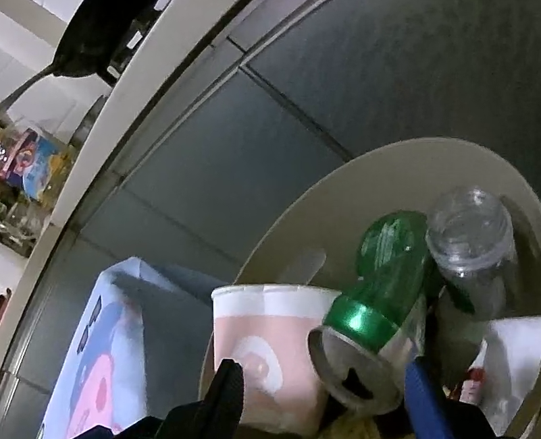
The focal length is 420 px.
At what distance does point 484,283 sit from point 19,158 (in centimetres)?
117.1

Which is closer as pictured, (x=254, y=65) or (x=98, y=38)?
(x=254, y=65)

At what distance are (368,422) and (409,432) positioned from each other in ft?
0.084

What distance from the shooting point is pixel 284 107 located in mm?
367

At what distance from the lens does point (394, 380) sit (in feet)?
0.516

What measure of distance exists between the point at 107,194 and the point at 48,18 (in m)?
0.784

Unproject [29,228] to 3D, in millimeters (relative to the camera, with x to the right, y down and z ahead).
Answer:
(-701, 5, 1064)

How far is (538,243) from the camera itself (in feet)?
0.475

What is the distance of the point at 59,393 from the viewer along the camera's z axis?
0.430m

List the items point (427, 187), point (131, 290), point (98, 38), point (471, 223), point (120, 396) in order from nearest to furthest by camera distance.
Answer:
point (471, 223)
point (427, 187)
point (120, 396)
point (131, 290)
point (98, 38)

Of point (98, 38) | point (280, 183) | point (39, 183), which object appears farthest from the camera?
point (39, 183)

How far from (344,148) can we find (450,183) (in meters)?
0.195

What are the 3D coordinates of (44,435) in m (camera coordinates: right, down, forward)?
(-0.300, 0.261, 0.422)

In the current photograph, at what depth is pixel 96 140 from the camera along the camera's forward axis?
0.502 m

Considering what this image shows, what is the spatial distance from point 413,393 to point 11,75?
4.681 ft

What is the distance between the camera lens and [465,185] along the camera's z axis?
0.618 ft

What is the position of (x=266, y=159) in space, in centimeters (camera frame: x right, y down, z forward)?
(-0.5, -6.4, 44.4)

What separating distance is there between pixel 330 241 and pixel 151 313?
0.184 meters

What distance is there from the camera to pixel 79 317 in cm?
88.3

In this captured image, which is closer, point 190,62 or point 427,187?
point 427,187

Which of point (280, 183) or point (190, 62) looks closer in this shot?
point (190, 62)

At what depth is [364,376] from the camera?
6.73 inches

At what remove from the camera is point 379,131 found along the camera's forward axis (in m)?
0.347
